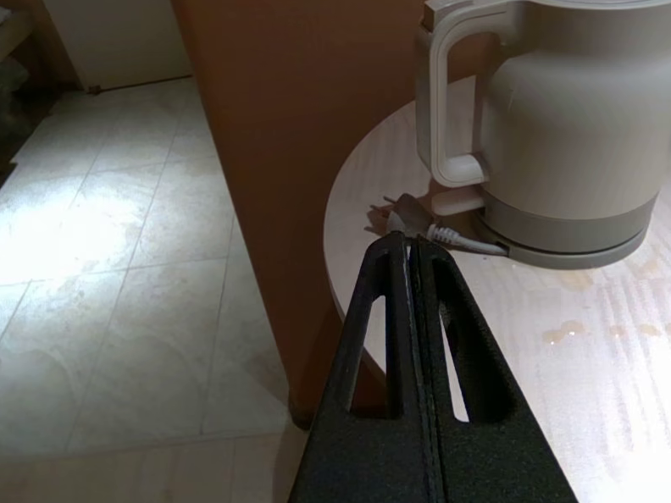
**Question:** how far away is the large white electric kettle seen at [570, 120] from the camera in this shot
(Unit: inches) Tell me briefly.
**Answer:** 14.1 inches.

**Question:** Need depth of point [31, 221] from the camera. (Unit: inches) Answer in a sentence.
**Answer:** Point [31, 221] sits about 82.0 inches away.

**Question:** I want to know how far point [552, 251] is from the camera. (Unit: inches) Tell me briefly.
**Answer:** 16.7 inches or so.

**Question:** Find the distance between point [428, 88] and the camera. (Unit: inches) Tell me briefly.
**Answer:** Approximately 14.6 inches.

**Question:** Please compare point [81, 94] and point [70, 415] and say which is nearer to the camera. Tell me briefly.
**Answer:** Looks like point [70, 415].

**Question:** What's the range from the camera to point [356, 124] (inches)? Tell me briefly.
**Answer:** Estimated at 30.7 inches.

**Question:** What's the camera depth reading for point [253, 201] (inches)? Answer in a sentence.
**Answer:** It's about 34.2 inches away.

